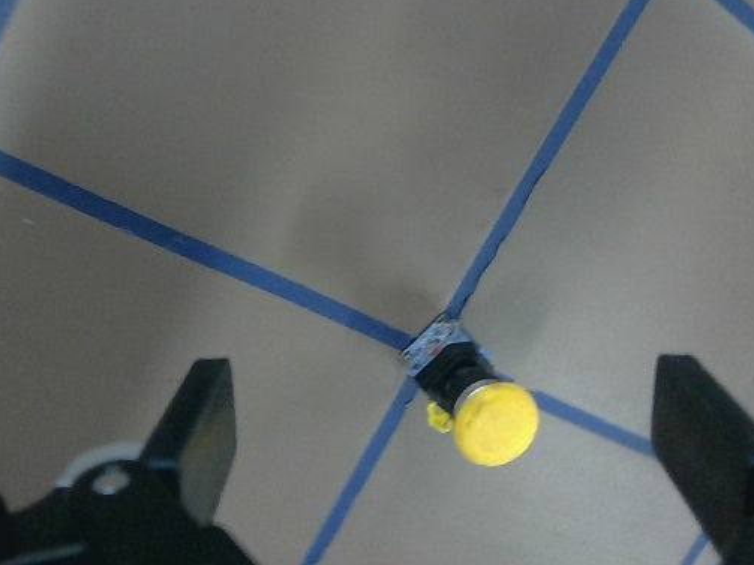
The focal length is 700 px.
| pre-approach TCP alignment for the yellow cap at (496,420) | 3.4 cm to the right, then 9.6 cm down |
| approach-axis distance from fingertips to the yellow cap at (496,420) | 15.3 cm |
